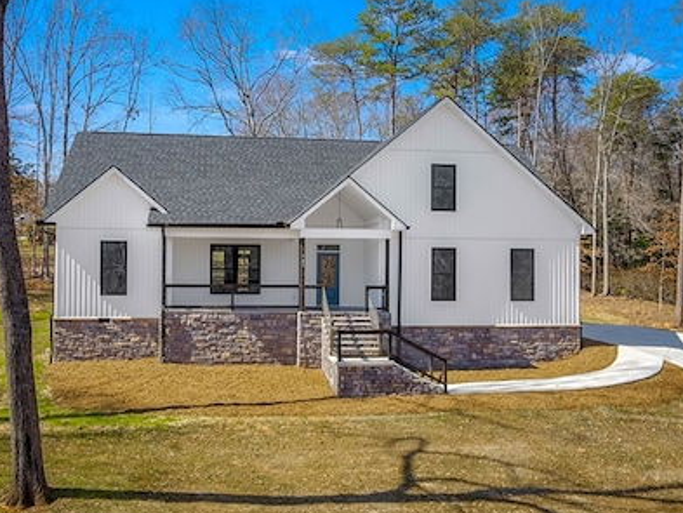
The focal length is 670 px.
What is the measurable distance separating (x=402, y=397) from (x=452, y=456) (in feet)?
12.7

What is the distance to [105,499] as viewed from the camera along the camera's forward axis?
8.52m

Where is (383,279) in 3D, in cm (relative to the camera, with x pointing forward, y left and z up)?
(1862, -116, -62)

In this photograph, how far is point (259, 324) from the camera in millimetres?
17567

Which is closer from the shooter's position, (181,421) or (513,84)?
(181,421)

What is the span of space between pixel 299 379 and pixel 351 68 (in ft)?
82.2

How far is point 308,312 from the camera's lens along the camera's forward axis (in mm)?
17655

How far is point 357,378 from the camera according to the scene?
14.9 metres

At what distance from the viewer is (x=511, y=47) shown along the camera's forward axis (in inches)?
1483

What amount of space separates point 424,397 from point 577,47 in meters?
28.8

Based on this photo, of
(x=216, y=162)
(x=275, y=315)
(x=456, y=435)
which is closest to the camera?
(x=456, y=435)

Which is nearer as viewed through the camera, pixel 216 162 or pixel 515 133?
pixel 216 162

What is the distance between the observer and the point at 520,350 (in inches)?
735

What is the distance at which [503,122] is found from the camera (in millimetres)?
41028

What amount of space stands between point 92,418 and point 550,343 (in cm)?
1225

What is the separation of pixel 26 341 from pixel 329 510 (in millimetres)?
4320

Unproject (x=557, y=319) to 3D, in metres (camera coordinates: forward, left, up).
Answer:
(18.88, -6.05, -1.75)

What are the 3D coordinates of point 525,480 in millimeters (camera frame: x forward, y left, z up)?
(9969, -2729, -3321)

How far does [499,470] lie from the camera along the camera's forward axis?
34.0 ft

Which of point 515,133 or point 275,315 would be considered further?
point 515,133

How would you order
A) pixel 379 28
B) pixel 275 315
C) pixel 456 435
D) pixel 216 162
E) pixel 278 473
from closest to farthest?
pixel 278 473, pixel 456 435, pixel 275 315, pixel 216 162, pixel 379 28

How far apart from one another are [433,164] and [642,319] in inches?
558

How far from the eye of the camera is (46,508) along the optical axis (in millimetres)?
8097
